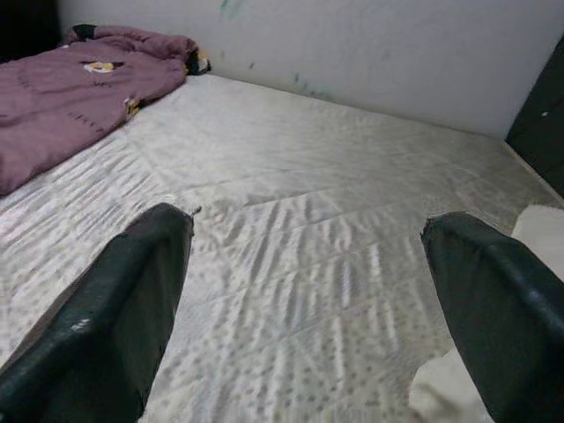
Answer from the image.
What's the distance to point (83, 144) from the camera position?
Answer: around 78.1 cm
At what distance from the camera does point (165, 244) appear?
Answer: around 7.8 cm
Let me know the depth of point (33, 59).
Answer: around 110.7 cm
Can you tell how far point (181, 181) is from the camera?
Answer: around 73.7 cm
How much is the distance from point (33, 224) to point (470, 188)?
Answer: around 97.4 cm
Is point (470, 188) nearer the camera than point (292, 88), or is it the reverse?
Answer: point (470, 188)
28 cm — is point (33, 224) closer than that to the camera?
Answer: no
If you measured straight from point (181, 181) to point (165, 244) with a ruler, what would you get?
Answer: around 68.7 cm
